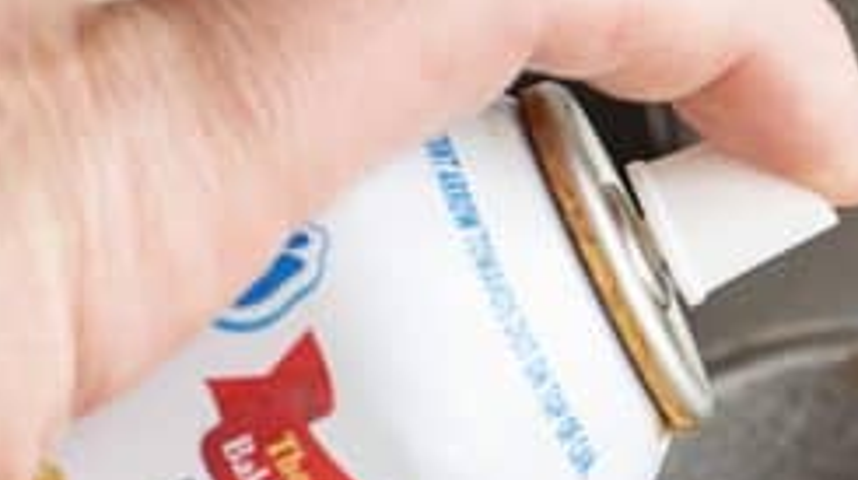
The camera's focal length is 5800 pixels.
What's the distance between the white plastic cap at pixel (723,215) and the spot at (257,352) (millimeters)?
approximately 53 millimeters
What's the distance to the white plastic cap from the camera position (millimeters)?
approximately 549 millimeters
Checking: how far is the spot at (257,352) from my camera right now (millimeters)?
approximately 517 millimeters
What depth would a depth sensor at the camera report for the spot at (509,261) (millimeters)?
approximately 527 millimeters
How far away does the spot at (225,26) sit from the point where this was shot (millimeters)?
approximately 493 millimeters
